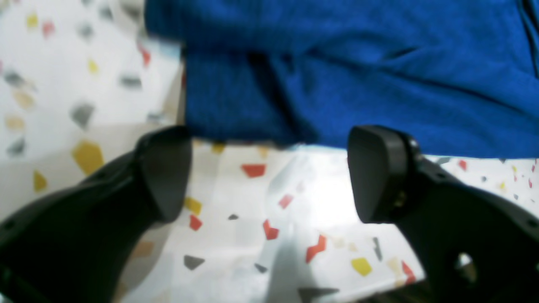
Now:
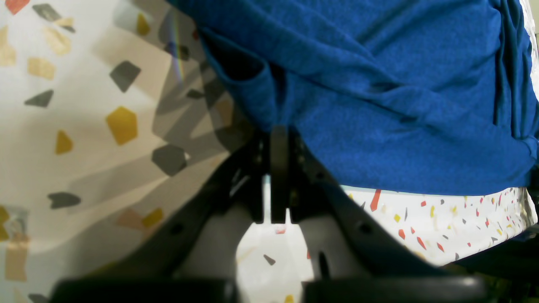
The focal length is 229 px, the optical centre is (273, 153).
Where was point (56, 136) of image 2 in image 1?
[32, 177]
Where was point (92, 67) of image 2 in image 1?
[53, 113]
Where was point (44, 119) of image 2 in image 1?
[21, 163]
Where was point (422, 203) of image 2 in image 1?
hidden
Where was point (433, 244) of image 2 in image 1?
hidden
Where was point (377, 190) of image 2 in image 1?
hidden
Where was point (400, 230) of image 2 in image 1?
hidden
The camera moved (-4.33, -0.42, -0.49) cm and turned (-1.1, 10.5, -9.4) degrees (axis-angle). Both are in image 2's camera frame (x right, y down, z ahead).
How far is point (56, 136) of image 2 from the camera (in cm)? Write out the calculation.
Match in image 1: (32, 177)
Lens distortion: small
Without the rotation = (32, 177) rotated by (1.1, -10.5, 9.4) degrees = (-80, 124)
Parallax in x = -80 - 56 = -136 px
Pixels from centre = -80 - 273 = -353 px
Depth = (focal length * move right - pixels from centre * move ahead) / parallax = (229 * (-4.33) - (-353) * (-0.49)) / (-136) = (-991.57 - 172.97) / (-136) = -1164.54 / (-136) = 8.6 cm
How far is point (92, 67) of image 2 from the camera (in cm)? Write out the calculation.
Match in image 1: (53, 113)
Lens distortion: small
Without the rotation = (53, 113) rotated by (1.1, -10.5, 9.4) degrees = (-34, 51)
Parallax in x = -34 - 92 = -126 px
Pixels from centre = -34 - 273 = -307 px
Depth = (focal length * move right - pixels from centre * move ahead) / parallax = (229 * (-4.33) - (-307) * (-0.49)) / (-126) = (-991.57 - 150.43) / (-126) = -1142 / (-126) = 9.1 cm
